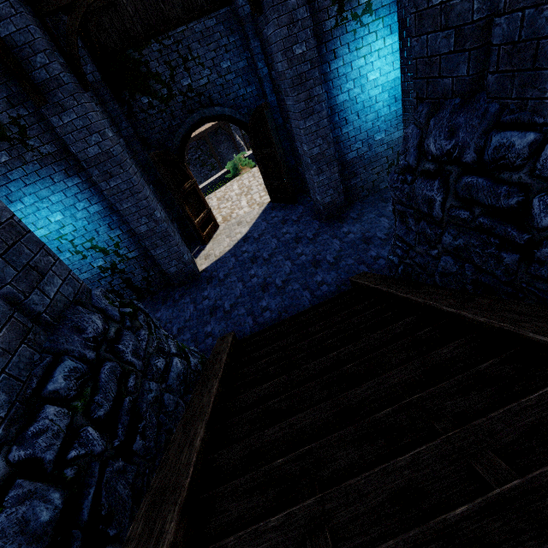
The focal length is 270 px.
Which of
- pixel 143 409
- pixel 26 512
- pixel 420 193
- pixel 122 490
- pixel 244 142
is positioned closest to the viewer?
pixel 26 512

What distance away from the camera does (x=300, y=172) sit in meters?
10.2

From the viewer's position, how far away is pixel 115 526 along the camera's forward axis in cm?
200

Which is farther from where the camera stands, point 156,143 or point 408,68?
point 156,143

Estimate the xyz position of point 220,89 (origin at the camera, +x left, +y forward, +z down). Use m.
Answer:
(1.76, 9.01, -6.07)

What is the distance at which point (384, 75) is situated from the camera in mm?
7293

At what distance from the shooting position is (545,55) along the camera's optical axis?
6.19ft

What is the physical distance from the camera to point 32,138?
6.13 metres

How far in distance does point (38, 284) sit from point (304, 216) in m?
7.97

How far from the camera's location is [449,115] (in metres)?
2.67

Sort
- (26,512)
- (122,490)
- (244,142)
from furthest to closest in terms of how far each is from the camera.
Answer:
(244,142)
(122,490)
(26,512)

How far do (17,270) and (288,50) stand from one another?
269 inches

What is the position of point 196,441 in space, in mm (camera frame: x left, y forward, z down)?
(685, 2424, 1481)

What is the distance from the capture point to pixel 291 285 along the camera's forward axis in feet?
22.9

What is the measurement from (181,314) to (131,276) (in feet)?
7.51

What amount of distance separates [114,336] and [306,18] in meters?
7.40

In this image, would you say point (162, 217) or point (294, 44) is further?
point (162, 217)

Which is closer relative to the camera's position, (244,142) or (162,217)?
(162,217)

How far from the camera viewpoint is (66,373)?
2.32 m

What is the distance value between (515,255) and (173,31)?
33.5 feet

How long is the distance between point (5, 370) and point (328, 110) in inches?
322

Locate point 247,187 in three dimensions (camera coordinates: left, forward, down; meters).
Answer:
(1.38, 14.02, -4.40)

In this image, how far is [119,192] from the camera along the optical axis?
689cm
